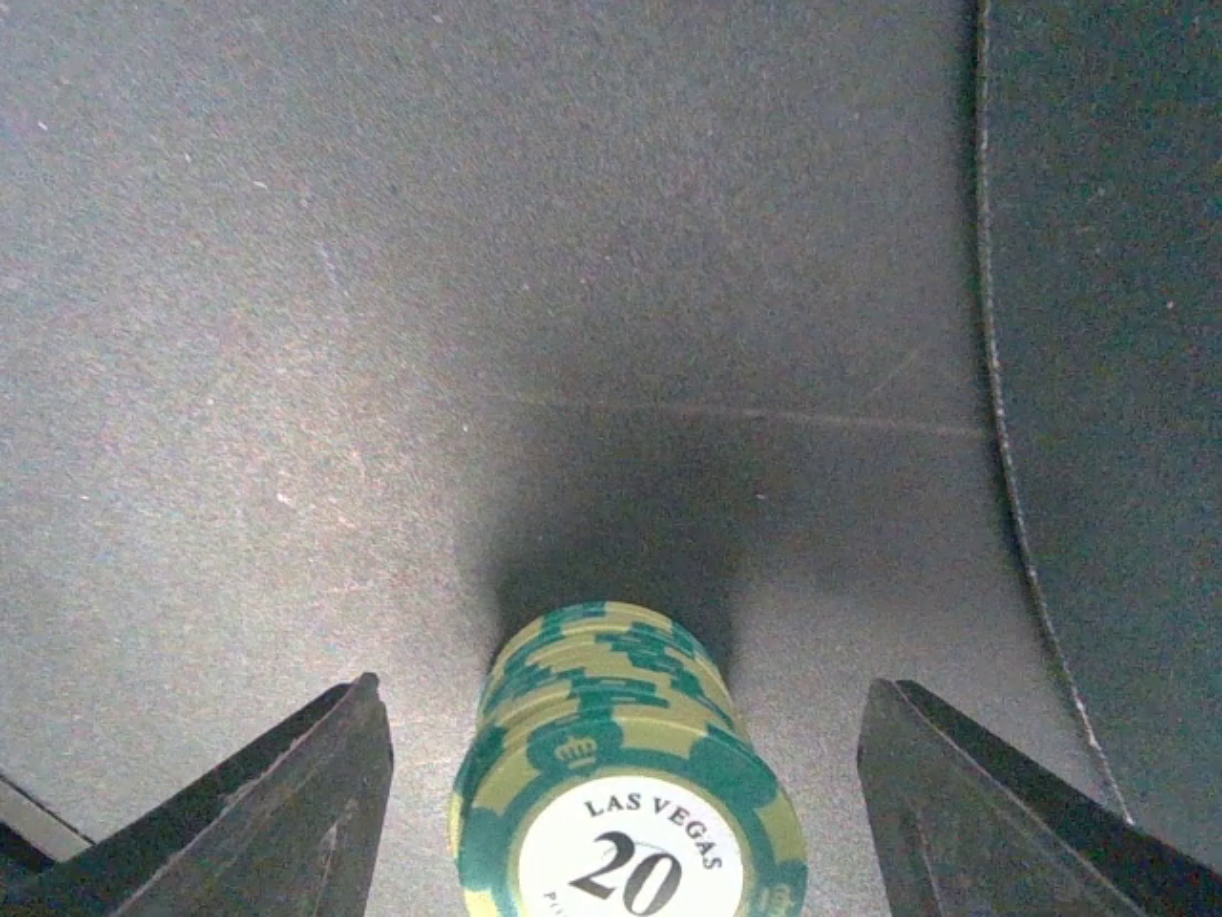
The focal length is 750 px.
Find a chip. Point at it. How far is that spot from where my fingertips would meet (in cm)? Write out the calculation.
Where the fingertips would meet: at (625, 721), depth ≈ 9.6 cm
Chip: at (617, 793), depth ≈ 8.0 cm
Ahead = object depth - fingertip depth = 8.0 - 9.6 = -1.6 cm
Right of the fingertips ≈ -0.1 cm
Down from the fingertips ≈ 0.2 cm
Distance = √(ahead² + right² + down²) = √((-1.6)² + (-0.1)² + 0.2²) = 1.6 cm
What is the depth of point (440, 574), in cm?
11.8
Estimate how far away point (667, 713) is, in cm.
8.2
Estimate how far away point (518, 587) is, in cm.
11.8
